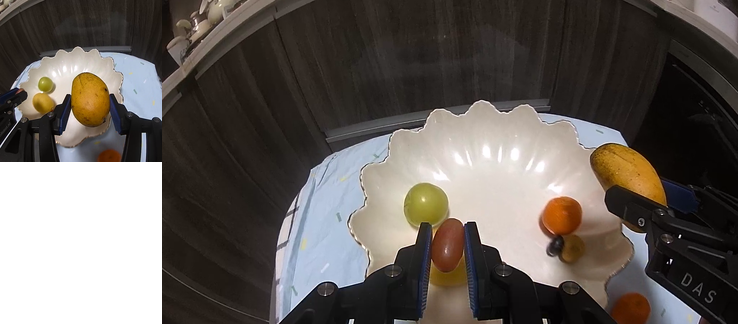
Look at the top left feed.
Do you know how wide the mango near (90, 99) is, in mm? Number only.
45
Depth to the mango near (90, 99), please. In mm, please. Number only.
98
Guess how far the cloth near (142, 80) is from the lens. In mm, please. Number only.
257
